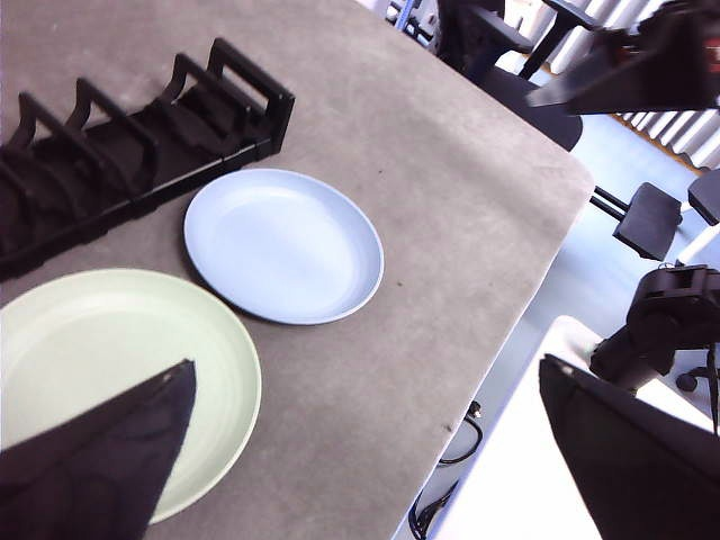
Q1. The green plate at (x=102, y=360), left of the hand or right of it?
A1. left

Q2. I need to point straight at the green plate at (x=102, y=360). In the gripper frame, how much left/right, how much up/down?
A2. left 20cm / down 13cm

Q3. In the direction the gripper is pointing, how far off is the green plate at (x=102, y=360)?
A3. 23cm

